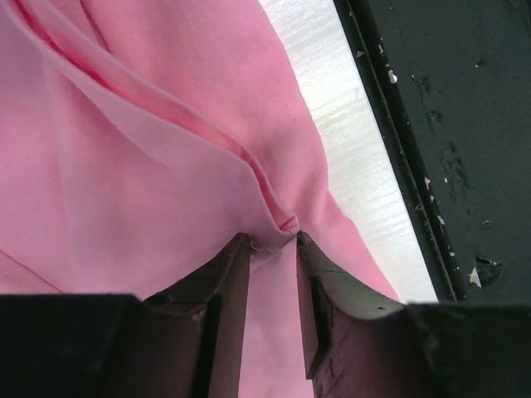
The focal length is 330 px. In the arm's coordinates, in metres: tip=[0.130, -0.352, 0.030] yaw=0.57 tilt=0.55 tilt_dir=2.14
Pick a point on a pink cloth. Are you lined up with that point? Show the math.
Pink cloth: pixel (159, 137)
Where the gripper would land: (271, 239)
Offset right in the image ≈ -0.048 m
Offset up in the image ≈ 0.047 m
Image right, in the arm's axes = (cos(yaw), sin(yaw)) = (cos(0.57), sin(0.57)) = (0.842, 0.540)
Image up, in the arm's axes = (-sin(yaw), cos(yaw)) = (-0.540, 0.842)
Move = offset right * image right + offset up * image up = -0.048 * (0.842, 0.540) + 0.047 * (-0.540, 0.842) = (-0.066, 0.014) m
Target = tip + move = (0.130, -0.352) + (-0.066, 0.014) = (0.064, -0.338) m
Distance to move = sqrt((-0.066)^2 + 0.014^2) = 0.067 m
Lined up (within 0.02 m)? 0.067 >= 0.02, so no
